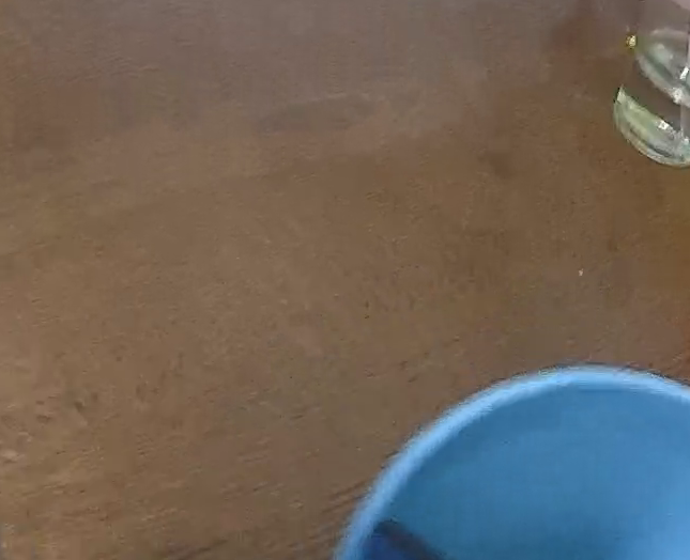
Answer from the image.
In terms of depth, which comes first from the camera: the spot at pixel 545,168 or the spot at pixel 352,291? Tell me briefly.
The spot at pixel 352,291.

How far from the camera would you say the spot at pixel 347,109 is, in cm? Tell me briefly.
41.0 cm.

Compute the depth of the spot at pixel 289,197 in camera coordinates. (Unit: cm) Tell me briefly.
Looks like 36.2 cm.

